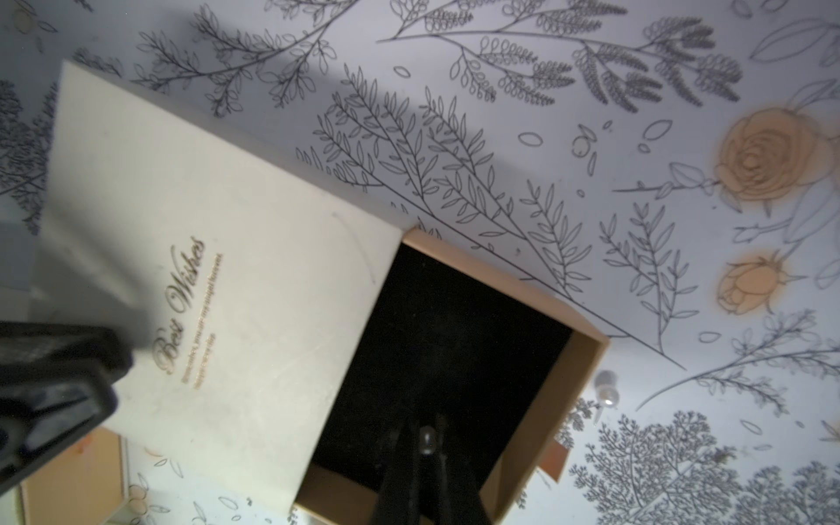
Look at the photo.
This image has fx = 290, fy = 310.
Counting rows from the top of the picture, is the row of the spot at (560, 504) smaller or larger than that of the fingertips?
Larger
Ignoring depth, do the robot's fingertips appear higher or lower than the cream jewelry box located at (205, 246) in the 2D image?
Lower
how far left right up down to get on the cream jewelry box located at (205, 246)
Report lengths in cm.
6.0 cm left / 5.6 cm up
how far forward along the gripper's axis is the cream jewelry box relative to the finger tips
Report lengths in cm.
Roughly 1.1 cm
